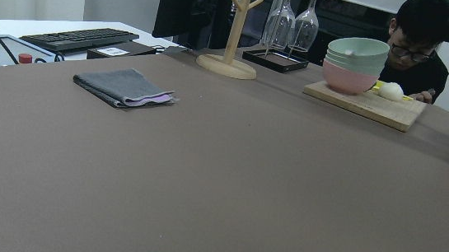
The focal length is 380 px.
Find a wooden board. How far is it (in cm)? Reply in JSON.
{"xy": [398, 115], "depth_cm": 84.3}
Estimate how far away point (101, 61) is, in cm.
74.0
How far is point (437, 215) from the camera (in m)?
0.487
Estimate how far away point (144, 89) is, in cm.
62.1
